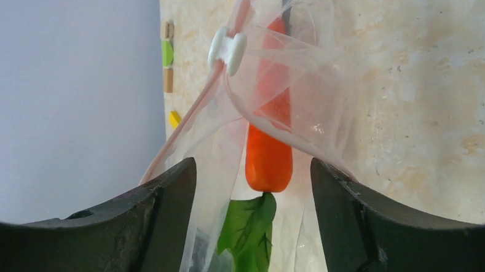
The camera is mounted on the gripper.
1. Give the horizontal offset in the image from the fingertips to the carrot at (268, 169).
Right by 11 mm
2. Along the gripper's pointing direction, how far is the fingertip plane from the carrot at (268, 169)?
37 mm
